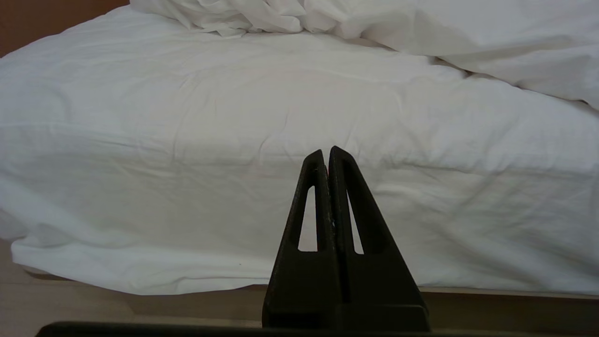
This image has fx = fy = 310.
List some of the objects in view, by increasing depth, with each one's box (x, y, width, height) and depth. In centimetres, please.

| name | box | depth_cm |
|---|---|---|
| white bed sheet | [0, 7, 599, 287] | 38.4 |
| white blanket | [131, 0, 468, 109] | 42.0 |

